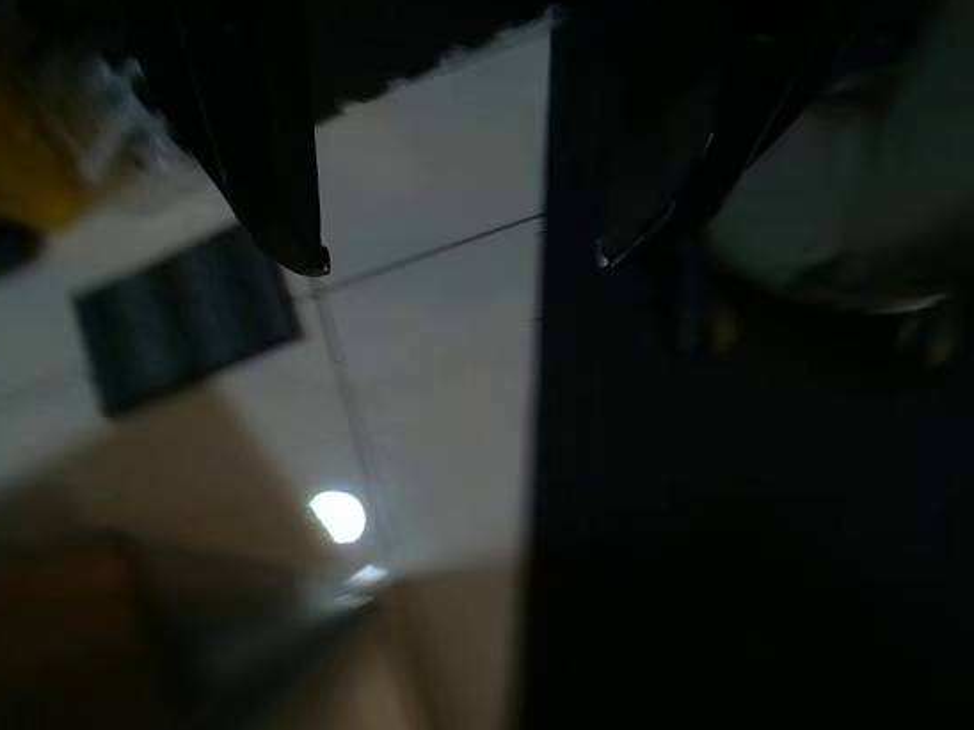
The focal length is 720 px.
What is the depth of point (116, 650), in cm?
83.2
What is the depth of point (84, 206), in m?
0.866
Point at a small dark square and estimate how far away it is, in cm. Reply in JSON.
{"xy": [205, 331], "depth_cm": 89.6}
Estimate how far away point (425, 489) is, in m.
0.894
